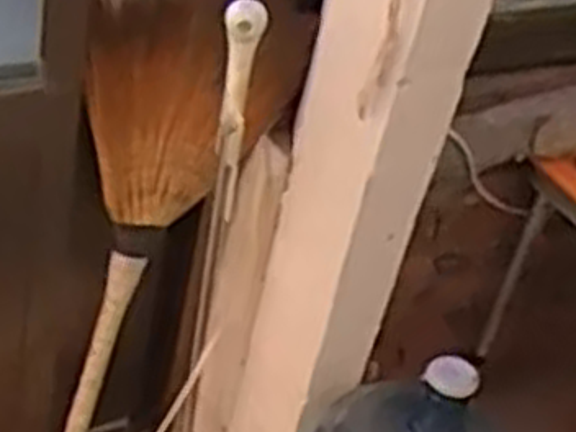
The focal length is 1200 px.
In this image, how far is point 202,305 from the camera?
4.868 feet

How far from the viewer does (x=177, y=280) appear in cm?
146.8

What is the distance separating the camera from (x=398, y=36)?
118.0 centimetres

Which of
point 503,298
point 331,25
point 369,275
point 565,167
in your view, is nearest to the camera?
point 331,25

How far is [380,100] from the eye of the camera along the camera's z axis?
4.051 ft

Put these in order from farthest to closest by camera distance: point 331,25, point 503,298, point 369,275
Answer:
point 503,298
point 369,275
point 331,25

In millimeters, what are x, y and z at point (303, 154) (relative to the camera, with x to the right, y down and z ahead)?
(16, -68, 1345)

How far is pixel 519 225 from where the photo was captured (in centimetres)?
167.5

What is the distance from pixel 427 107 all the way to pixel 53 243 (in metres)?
0.497

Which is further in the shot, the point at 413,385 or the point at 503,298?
the point at 503,298

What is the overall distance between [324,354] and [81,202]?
35.2cm

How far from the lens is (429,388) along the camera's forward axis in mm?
1315

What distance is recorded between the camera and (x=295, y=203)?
1.380 m

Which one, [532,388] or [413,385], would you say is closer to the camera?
[413,385]

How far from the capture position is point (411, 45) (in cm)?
118.7

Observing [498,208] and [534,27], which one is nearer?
[534,27]

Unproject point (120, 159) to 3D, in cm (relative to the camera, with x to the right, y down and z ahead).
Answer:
(-18.6, -6.3, 132.2)

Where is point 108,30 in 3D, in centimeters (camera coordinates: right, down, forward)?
(-18.7, -19.5, 124.9)

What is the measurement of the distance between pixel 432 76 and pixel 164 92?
0.285m

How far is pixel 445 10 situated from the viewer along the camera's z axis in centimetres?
117.7

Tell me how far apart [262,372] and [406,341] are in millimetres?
327

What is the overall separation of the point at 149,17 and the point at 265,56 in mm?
136

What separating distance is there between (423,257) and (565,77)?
11.34 inches
